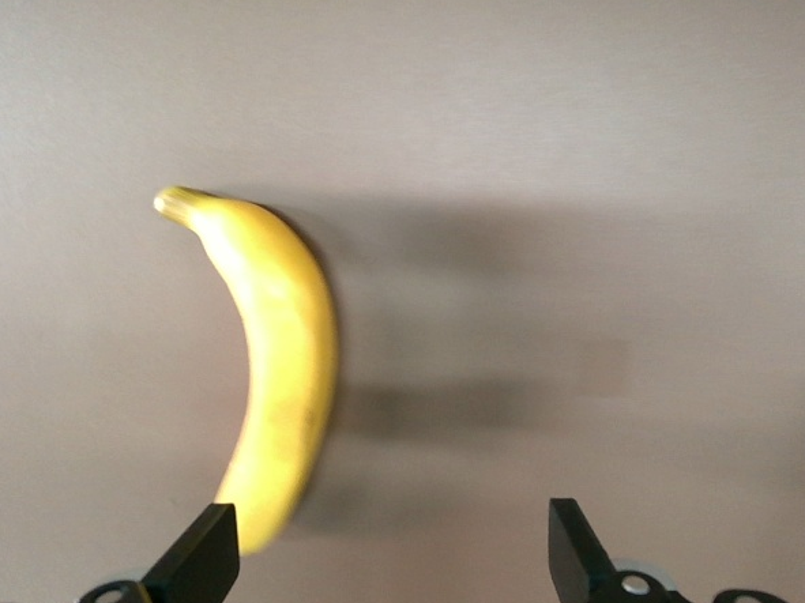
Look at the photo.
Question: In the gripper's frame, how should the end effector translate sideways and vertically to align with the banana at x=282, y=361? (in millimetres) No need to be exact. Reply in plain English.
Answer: To line the gripper up with the banana at x=282, y=361 in its own frame, it should move 55 mm left and 35 mm up.

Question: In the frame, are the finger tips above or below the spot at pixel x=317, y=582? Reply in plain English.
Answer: The finger tips appear above the spot at pixel x=317, y=582 in the frame.

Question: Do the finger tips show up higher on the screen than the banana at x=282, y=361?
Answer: No.

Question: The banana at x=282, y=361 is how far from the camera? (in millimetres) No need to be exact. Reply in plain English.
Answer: Along the camera's viewing axis, the banana at x=282, y=361 is 234 mm out.

